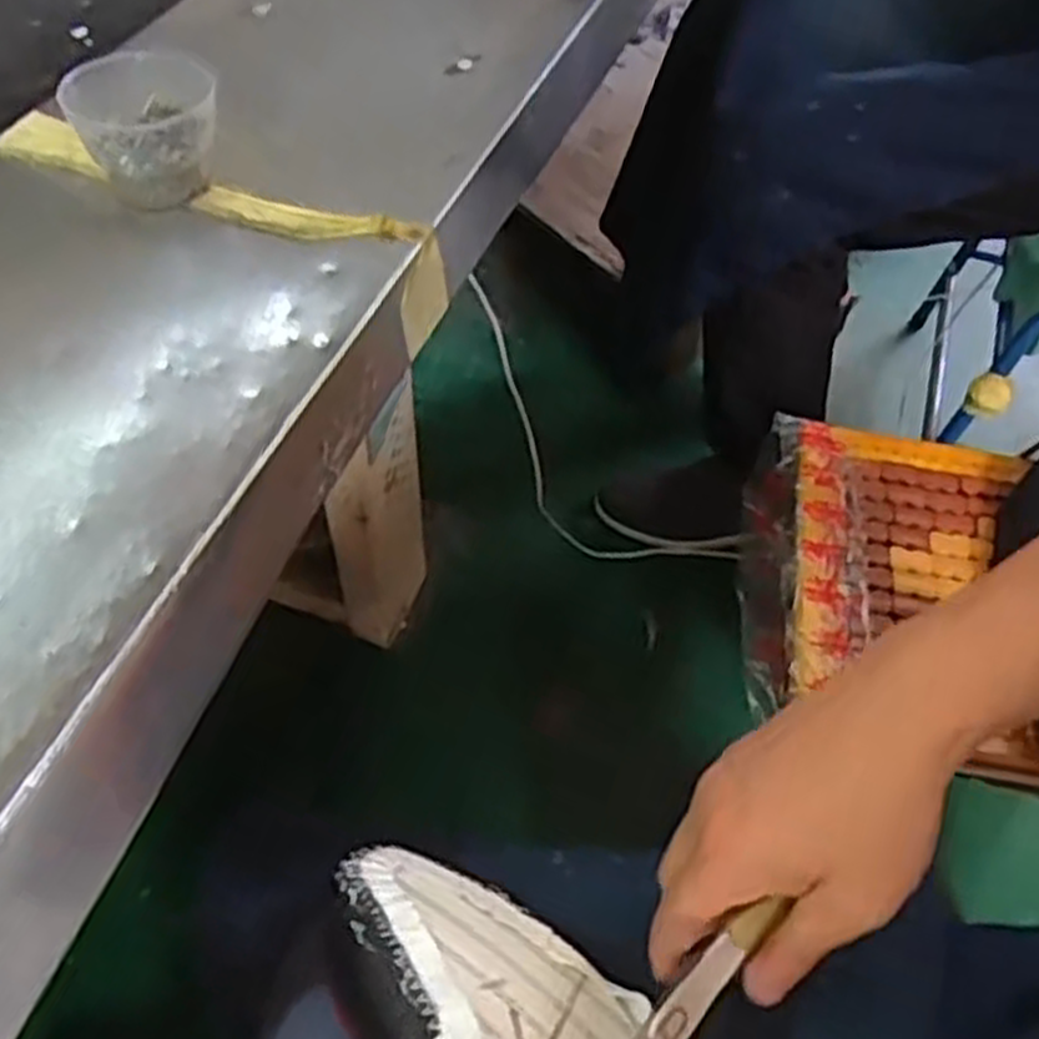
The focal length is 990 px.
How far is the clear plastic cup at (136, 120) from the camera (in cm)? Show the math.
Endpoints: (55, 100), (216, 100)
Physical size ≈ 7.6 cm
Size in pixels = 216 - 55 = 161 px
Depth = focal length × physical size / size in pixels = 990 × 7.6 / 161 = 46.7 cm
